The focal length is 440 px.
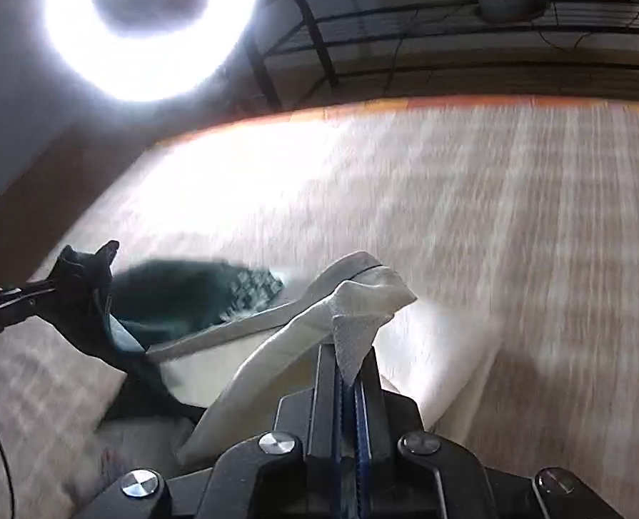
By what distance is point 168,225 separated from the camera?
463 mm

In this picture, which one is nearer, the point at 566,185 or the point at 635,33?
the point at 566,185

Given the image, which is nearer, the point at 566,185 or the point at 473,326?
the point at 473,326

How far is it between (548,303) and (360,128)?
0.29m

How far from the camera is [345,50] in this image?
4.434ft

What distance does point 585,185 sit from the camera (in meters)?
0.28

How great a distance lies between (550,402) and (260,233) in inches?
10.65

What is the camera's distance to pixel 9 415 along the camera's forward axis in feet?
1.10

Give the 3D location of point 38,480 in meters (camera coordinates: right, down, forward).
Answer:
(-0.230, 0.181, 0.270)

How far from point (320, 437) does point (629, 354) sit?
19.6 centimetres

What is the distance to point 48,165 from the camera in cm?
202.0

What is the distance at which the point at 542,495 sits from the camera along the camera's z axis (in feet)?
0.20

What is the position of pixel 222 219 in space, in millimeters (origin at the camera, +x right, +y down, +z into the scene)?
(-95, -39, 423)

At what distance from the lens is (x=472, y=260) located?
27.3cm

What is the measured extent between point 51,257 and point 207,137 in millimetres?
287

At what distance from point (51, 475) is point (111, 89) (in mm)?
486

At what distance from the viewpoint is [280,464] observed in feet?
0.24

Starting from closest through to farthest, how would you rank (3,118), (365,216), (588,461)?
(588,461), (365,216), (3,118)

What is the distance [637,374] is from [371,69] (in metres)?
1.28

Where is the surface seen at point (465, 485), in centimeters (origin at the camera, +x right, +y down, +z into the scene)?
(2.4, 3.8, 6.4)

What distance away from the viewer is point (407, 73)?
3.859ft

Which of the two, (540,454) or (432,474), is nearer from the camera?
(432,474)

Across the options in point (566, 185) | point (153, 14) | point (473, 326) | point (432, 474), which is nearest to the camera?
point (432, 474)
